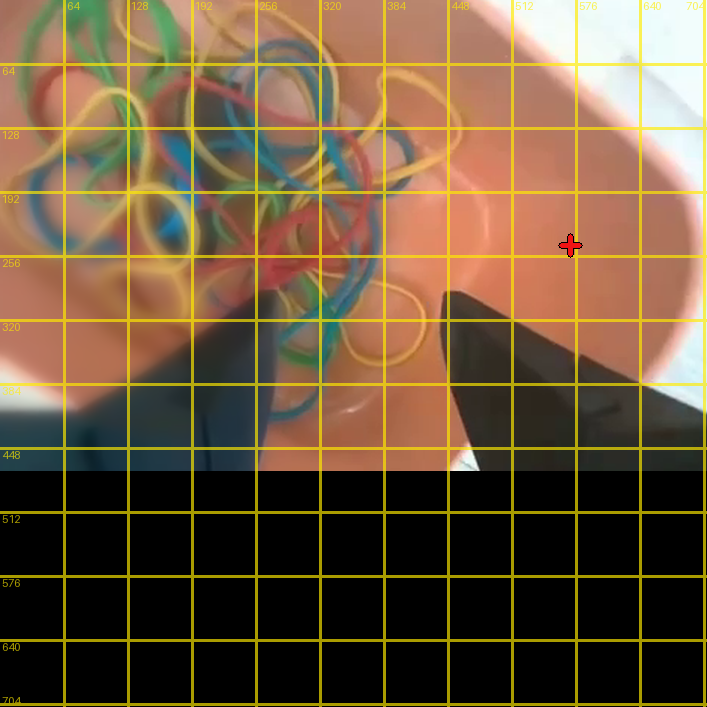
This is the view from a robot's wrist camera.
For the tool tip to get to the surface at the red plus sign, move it 6 cm to the right, 0 cm up and 3 cm forward.
